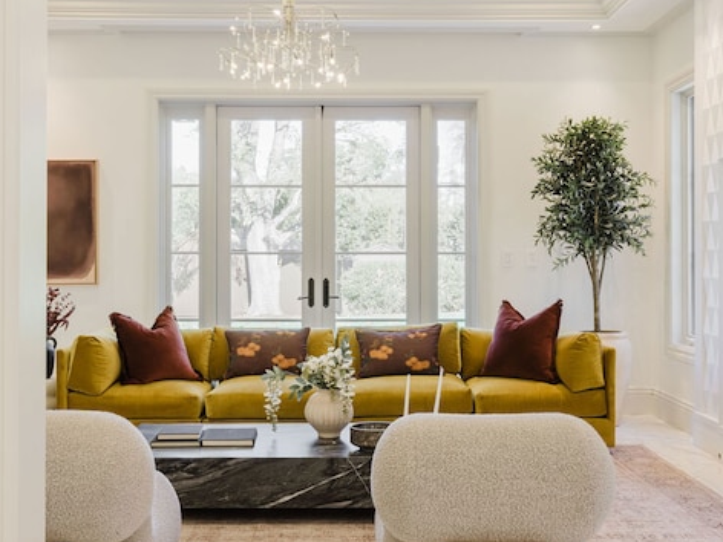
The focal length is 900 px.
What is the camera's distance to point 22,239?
1683mm

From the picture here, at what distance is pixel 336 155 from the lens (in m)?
6.46

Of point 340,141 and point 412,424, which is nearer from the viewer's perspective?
point 412,424

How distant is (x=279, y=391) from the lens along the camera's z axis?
13.3 ft

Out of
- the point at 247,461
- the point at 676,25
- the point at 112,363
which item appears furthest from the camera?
the point at 676,25

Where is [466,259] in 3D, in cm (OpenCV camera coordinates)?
(77, -8, 651)

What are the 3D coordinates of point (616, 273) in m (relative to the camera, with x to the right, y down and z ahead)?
(1.80, 0.02, 6.27)

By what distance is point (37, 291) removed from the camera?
69.6 inches

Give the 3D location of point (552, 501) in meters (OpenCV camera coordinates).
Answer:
(0.50, 0.60, 2.35)

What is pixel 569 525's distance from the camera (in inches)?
92.9

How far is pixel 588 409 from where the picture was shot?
4723mm

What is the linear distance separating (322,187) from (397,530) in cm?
426

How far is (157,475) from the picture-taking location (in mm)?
3014

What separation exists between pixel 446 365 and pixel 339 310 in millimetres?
1377

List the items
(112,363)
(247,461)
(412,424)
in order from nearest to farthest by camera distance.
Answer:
(412,424) < (247,461) < (112,363)

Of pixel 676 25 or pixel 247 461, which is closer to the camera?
pixel 247 461

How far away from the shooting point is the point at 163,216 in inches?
254

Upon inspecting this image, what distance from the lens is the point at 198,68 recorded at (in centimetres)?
629

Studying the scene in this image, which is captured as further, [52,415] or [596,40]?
[596,40]

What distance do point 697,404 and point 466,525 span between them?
333 cm

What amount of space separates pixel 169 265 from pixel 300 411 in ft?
7.11

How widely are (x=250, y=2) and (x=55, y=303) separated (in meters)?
2.43

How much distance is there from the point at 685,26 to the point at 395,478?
438cm
